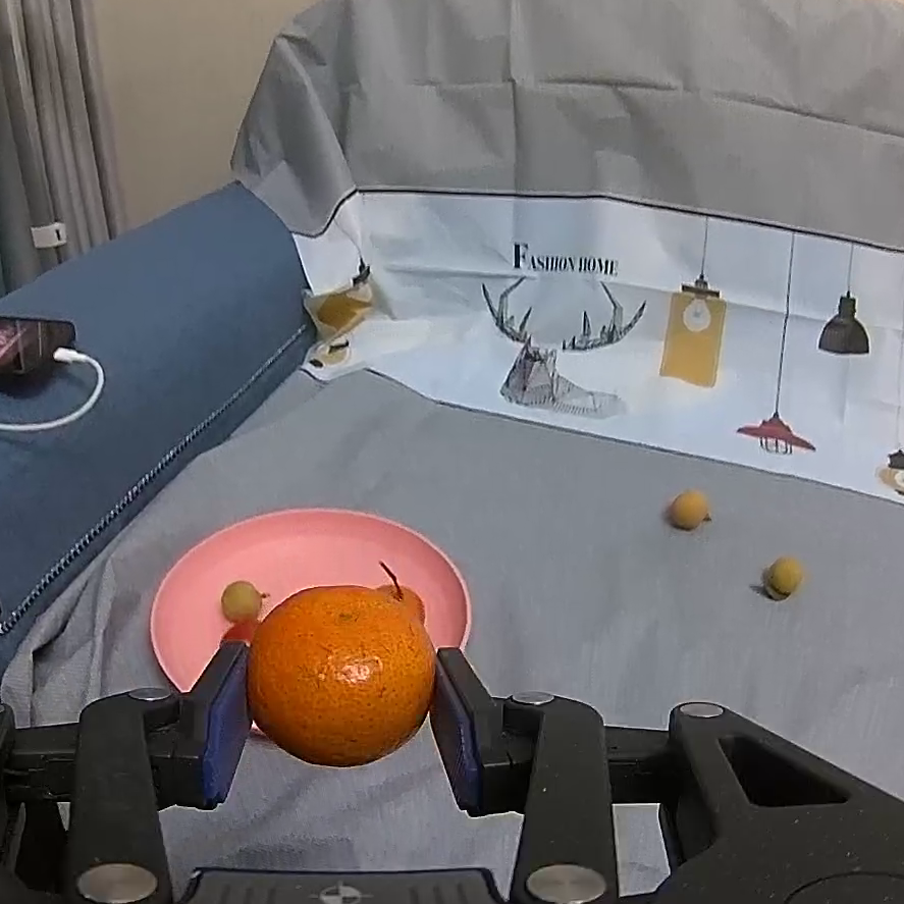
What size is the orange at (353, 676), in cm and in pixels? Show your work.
Actual size ≈ 3.2 cm
Edge pixels: (248, 676), (433, 676)
Size in the image = 433 - 248 = 185 px
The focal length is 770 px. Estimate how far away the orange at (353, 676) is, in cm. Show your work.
Distance = focal length * actual size / size in the image = 770 * 3.2 / 185 = 13.3 cm
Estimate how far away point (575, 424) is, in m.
0.681
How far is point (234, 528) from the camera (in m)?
0.532
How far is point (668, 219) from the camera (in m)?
0.709
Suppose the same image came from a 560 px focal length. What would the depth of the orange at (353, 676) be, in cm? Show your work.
Distance = focal length * actual size / size in the image = 560 * 3.2 / 185 = 9.7 cm
